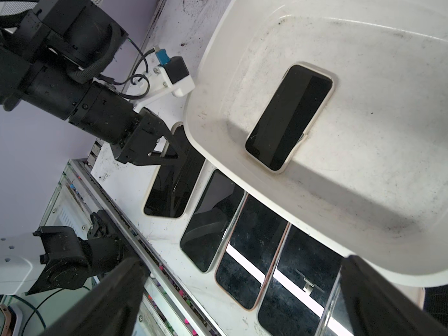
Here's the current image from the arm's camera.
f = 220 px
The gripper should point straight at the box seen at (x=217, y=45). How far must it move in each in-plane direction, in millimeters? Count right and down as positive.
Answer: (-37, -66)
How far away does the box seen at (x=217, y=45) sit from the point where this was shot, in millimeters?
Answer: 344
